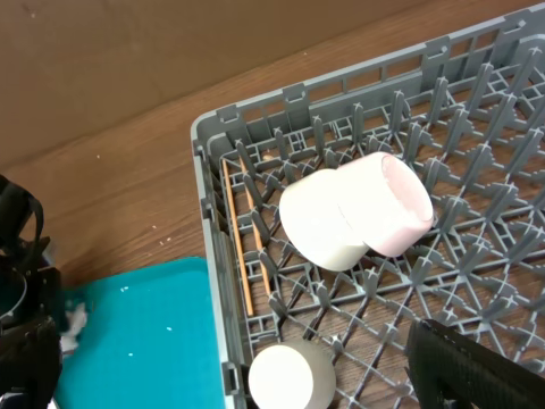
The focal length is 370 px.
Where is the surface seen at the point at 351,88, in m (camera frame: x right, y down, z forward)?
(0.108, -0.162, 0.525)

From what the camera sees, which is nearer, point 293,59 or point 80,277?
point 80,277

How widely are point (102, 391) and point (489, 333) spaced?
463mm

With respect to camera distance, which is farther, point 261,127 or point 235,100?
point 235,100

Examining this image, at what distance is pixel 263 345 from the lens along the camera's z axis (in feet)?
1.469

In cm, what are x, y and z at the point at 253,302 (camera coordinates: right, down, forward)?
(-2.5, 12.6, 47.4)

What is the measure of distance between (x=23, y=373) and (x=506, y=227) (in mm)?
491

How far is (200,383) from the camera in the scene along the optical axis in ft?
1.452

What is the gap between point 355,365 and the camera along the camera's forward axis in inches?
16.71

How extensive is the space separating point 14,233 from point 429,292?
46.0 centimetres

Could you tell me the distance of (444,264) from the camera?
44.2cm

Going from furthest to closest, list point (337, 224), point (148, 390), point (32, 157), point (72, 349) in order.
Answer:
1. point (32, 157)
2. point (72, 349)
3. point (148, 390)
4. point (337, 224)

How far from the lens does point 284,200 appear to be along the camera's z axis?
16.52 inches

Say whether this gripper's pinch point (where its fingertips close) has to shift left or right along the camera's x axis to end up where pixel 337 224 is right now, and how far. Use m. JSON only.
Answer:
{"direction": "right", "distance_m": 0.076}

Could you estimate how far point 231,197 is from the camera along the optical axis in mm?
533

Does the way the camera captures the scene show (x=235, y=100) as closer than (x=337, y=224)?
No

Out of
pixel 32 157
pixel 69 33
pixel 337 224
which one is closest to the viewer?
pixel 337 224

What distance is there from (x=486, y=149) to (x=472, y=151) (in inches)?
2.35

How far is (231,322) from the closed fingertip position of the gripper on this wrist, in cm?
31.6

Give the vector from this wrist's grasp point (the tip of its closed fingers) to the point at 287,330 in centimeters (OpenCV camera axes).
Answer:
(2.8, 11.8, 35.8)

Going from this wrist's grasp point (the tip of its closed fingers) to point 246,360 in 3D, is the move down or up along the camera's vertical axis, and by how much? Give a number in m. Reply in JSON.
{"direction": "down", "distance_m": 0.143}

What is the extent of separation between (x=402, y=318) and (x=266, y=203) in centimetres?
22.8

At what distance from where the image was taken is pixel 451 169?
1.652 ft

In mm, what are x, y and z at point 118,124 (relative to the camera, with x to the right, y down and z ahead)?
(-300, -156, 688)

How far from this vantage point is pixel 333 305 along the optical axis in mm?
455

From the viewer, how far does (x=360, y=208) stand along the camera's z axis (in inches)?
15.06

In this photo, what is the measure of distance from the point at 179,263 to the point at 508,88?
498mm
